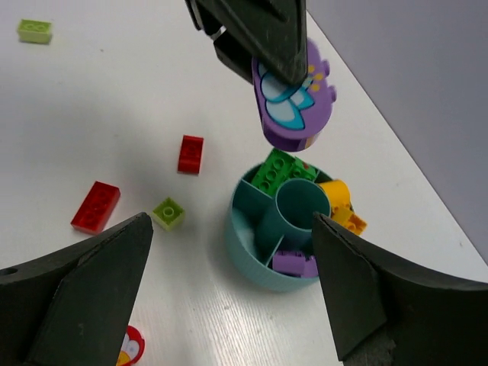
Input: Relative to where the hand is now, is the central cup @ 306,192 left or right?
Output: It's right for the central cup @ 306,192.
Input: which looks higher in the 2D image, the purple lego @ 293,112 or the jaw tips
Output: In the 2D image, the purple lego @ 293,112 appears higher than the jaw tips.
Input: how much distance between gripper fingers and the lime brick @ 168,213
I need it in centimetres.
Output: My estimate: 26.5 cm.
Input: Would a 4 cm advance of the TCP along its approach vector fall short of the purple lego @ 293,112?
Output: yep
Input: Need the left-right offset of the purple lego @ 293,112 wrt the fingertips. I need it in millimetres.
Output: Maybe 34 mm to the right.
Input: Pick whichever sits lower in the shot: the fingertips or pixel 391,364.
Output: In the shot, pixel 391,364 appears lower than the fingertips.
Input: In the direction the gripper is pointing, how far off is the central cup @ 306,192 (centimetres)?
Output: Roughly 13.1 cm ahead of the tips.
